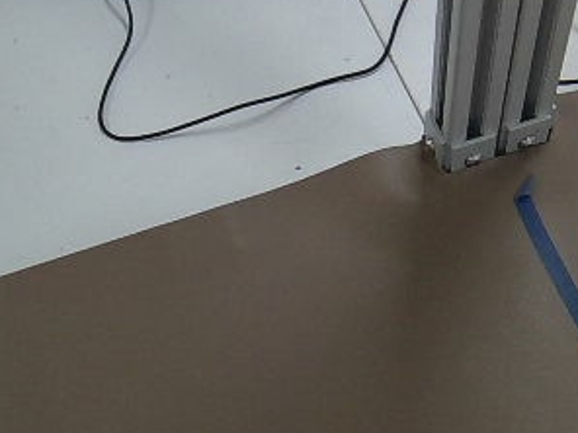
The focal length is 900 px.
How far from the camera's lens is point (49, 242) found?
65.9cm

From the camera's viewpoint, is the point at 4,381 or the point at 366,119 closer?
the point at 4,381

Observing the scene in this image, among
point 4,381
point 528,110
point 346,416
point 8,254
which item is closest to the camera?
point 346,416

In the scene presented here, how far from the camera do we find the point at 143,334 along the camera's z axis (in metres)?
0.490

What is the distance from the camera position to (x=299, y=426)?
0.450m

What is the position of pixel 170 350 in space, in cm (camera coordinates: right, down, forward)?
(-6.4, 7.2, 48.2)

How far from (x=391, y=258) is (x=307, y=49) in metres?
0.294

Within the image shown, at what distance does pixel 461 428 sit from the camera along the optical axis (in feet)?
1.447

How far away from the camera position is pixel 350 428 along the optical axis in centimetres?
44.7

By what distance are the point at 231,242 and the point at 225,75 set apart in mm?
256

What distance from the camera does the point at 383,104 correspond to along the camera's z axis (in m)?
0.705

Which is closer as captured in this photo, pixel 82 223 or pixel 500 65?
pixel 500 65

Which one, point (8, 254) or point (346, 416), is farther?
point (8, 254)

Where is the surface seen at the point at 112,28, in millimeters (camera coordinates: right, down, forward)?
(-150, -159, 783)

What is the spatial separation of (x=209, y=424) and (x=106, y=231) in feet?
0.802

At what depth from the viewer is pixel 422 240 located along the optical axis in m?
0.506

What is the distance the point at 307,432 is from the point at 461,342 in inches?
3.68

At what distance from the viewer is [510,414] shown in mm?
443

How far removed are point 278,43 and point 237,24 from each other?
0.139 ft

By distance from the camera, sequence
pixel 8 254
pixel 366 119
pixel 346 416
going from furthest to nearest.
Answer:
pixel 366 119
pixel 8 254
pixel 346 416

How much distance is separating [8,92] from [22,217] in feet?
0.432

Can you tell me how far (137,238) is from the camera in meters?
0.527

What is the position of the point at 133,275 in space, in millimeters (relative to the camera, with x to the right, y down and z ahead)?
(-88, 34, 512)
